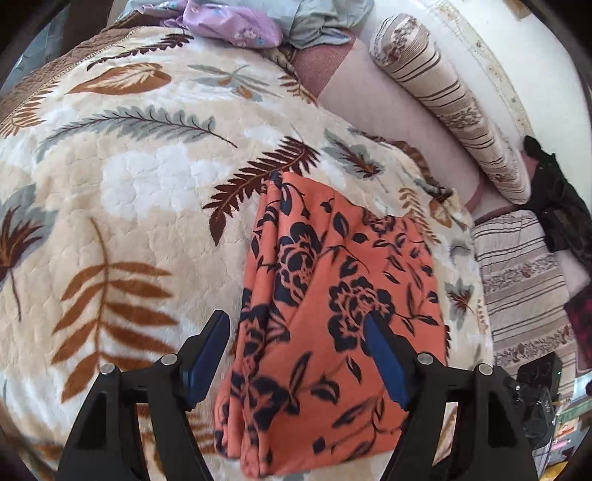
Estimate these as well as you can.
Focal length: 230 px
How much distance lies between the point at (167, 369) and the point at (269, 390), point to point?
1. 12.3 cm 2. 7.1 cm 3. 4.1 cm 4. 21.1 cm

2.

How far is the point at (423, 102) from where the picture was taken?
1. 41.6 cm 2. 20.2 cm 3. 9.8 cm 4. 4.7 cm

1.

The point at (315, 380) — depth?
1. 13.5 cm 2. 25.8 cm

1.

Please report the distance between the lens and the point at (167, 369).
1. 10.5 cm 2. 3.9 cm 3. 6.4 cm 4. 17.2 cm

3.

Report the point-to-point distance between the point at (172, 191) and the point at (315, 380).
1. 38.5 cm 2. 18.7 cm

2.

